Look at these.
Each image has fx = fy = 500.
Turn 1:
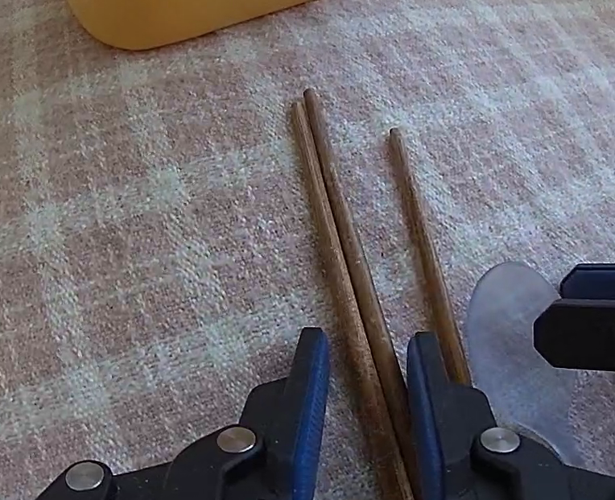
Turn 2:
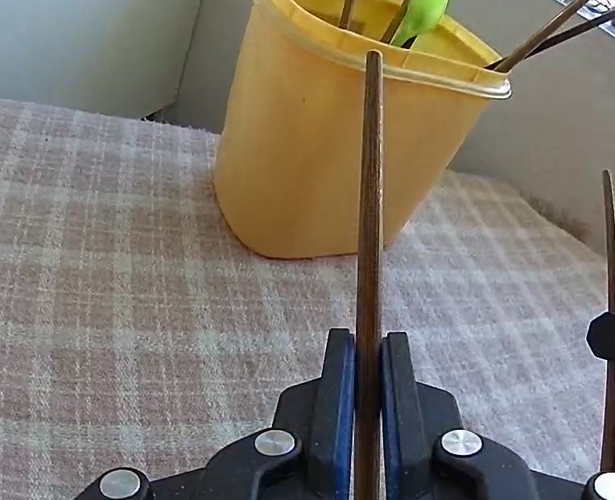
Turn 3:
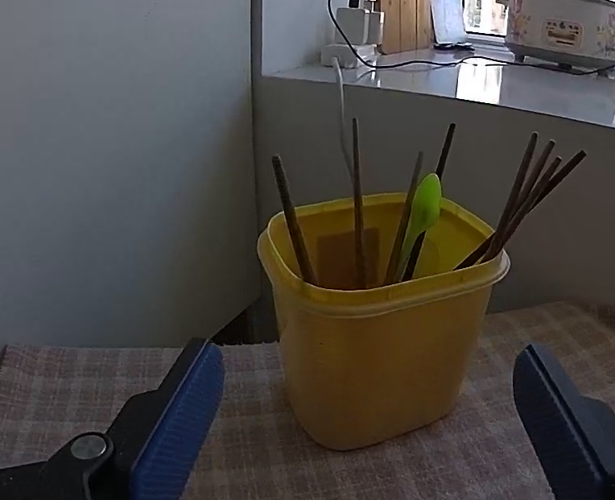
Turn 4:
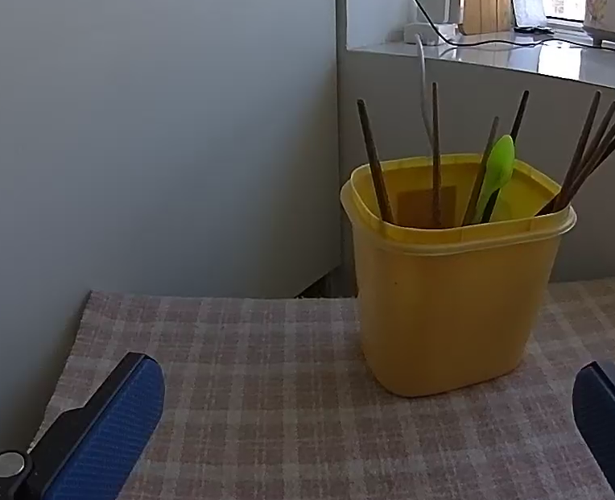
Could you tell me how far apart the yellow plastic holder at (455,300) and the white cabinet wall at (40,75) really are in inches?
12.7 in
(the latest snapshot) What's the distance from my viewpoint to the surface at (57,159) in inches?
13.6 in
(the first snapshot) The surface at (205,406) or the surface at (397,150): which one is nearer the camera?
The surface at (205,406)
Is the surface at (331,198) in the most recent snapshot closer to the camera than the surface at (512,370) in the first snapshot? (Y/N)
N
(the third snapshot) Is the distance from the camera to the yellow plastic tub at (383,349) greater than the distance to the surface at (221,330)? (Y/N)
N
